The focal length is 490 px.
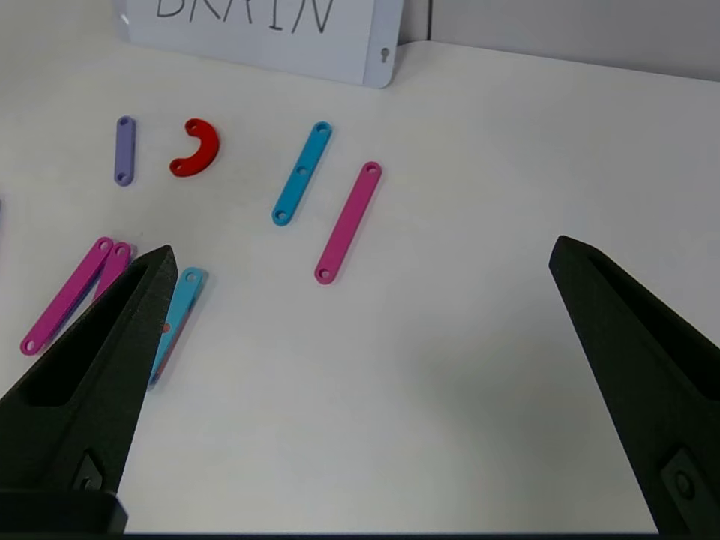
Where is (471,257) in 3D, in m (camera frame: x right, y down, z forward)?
(0.096, -0.011, 0.431)

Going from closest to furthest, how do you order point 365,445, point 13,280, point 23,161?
1. point 365,445
2. point 13,280
3. point 23,161

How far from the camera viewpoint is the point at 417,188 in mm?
463

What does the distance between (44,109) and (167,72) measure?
0.508 ft

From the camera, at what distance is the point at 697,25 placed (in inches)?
17.34

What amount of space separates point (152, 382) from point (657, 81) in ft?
1.780

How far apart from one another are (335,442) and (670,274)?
30.1 centimetres

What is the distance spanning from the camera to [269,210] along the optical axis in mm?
469

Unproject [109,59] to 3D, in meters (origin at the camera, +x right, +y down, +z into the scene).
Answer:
(-0.304, -0.255, 0.571)

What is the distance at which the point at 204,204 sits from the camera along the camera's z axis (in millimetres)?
479

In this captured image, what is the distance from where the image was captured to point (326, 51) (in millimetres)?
508

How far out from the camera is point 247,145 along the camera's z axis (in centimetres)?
50.2

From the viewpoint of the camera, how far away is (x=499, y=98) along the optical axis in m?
0.493

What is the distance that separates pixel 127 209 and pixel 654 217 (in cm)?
49.1

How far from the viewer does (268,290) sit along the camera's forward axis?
0.437m

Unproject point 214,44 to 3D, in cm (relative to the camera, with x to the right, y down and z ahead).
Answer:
(-16.5, -25.5, 54.3)

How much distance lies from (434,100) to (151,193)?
0.305 metres

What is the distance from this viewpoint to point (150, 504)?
1.227 ft

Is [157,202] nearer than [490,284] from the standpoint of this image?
No

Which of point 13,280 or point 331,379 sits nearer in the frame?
point 331,379

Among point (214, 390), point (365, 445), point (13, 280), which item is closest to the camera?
point (365, 445)

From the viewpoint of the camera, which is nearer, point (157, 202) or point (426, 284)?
point (426, 284)

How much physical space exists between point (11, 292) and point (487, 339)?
0.456 m
